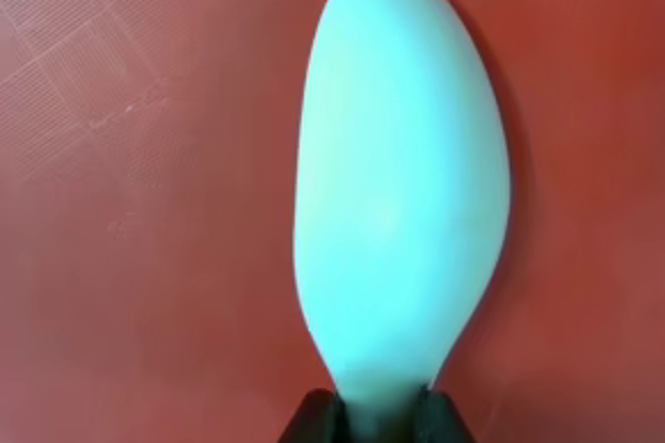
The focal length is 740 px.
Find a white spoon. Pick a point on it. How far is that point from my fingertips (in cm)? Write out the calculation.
Where the fingertips would meet: pixel (372, 427), depth: about 9.5 cm
White spoon: pixel (405, 156), depth: about 9.2 cm
Forward = object depth - fingertip depth = 9.2 - 9.5 = -0.3 cm
Right of the fingertips: about 0.4 cm
Down from the fingertips: about -3.5 cm
Straight-line distance = sqrt(forward^2 + right^2 + down^2) = sqrt((-0.3)^2 + 0.4^2 + (-3.5)^2) = 3.5 cm
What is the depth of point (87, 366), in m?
0.107
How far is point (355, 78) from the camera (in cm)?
9.4
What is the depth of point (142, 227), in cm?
10.4
